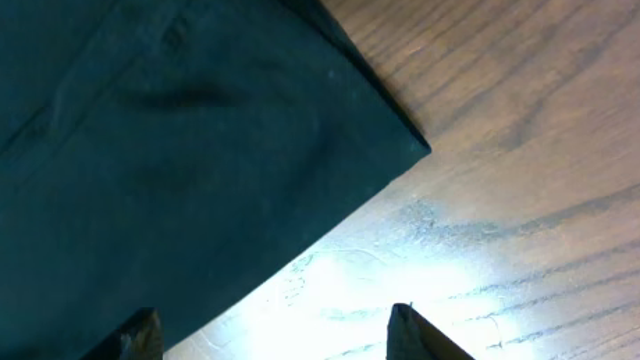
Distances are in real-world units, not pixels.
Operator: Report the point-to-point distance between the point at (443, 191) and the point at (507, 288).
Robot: 0.055 m
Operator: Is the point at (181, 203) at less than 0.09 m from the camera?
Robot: no
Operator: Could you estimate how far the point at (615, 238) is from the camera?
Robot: 0.209 m
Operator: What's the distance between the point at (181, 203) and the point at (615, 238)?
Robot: 0.196 m
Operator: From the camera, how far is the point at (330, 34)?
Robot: 0.196 m
